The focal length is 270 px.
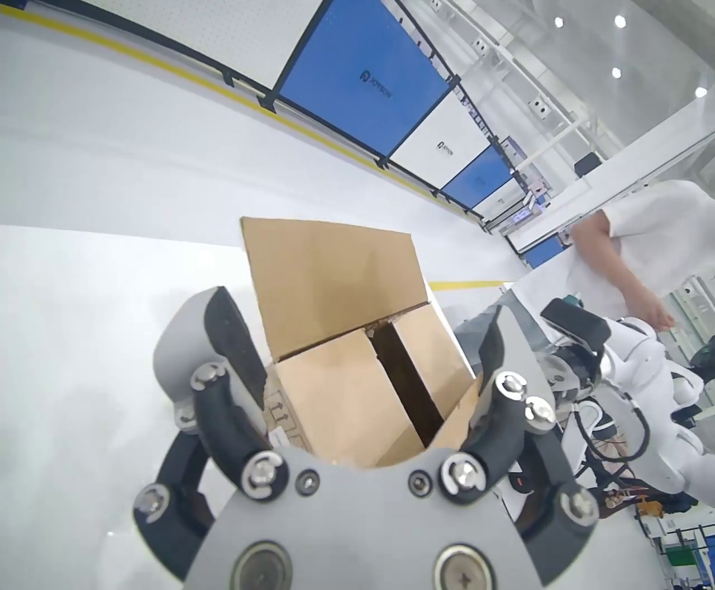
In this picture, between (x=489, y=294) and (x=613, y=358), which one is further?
(x=489, y=294)

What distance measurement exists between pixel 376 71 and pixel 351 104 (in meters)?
0.324

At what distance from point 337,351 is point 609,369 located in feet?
1.213

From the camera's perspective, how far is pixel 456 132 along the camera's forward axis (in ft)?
10.028

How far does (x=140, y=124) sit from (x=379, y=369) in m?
1.683

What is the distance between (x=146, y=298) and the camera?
31.6cm

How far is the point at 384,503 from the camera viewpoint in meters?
0.052

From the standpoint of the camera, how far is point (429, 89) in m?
2.427

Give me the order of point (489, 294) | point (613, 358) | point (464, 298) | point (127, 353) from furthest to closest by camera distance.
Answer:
1. point (489, 294)
2. point (464, 298)
3. point (613, 358)
4. point (127, 353)

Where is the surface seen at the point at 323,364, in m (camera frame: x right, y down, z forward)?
(-0.037, 0.063, 0.241)

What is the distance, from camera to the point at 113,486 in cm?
22.2

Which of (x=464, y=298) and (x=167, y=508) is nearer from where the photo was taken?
(x=167, y=508)

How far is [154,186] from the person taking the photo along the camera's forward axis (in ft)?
3.630

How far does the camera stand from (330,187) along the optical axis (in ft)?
7.051

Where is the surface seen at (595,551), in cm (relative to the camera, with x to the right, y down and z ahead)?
(193.4, 216.6, 194.8)

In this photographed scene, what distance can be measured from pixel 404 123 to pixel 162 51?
2.049 metres

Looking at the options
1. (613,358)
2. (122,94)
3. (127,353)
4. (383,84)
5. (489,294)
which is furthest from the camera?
(489,294)

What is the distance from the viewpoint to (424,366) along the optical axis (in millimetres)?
367

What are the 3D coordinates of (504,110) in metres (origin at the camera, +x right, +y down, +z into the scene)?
(2.669, -3.535, 4.943)

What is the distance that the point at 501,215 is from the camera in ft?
17.373

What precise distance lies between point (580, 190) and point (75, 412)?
21.704 ft

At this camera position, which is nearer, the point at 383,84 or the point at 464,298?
the point at 383,84

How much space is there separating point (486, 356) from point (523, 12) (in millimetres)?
7006
